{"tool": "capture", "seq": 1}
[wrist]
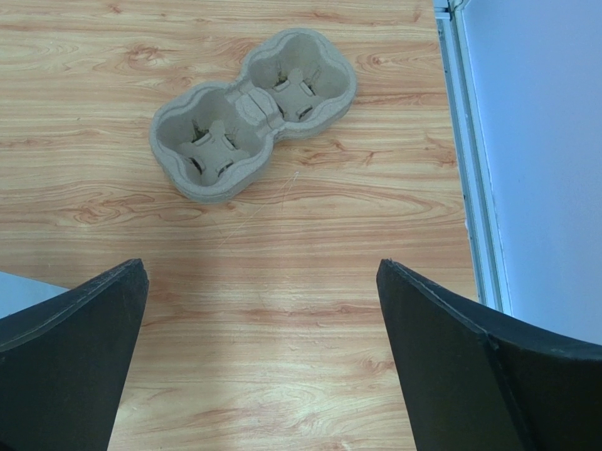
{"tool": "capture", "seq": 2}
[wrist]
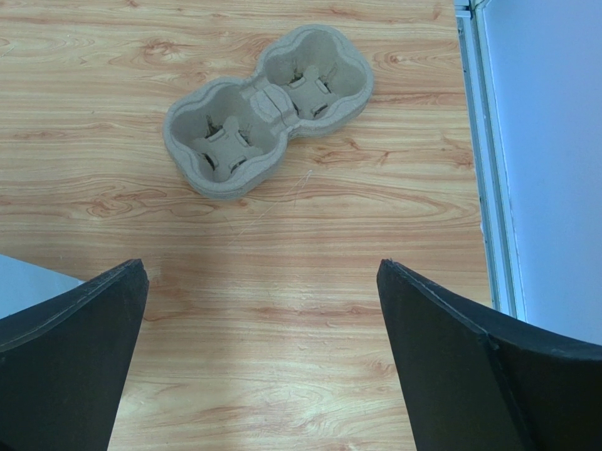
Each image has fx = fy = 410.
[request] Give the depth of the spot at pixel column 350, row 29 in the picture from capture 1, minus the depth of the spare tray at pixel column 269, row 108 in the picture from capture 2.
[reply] 12.2 cm
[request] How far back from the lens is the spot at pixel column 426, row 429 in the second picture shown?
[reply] 11.1 cm
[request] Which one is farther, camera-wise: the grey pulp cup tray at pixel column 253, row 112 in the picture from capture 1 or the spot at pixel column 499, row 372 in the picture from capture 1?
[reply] the grey pulp cup tray at pixel column 253, row 112 in the picture from capture 1
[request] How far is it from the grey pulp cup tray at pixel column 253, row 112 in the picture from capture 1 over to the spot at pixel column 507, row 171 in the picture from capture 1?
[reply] 33.0 cm
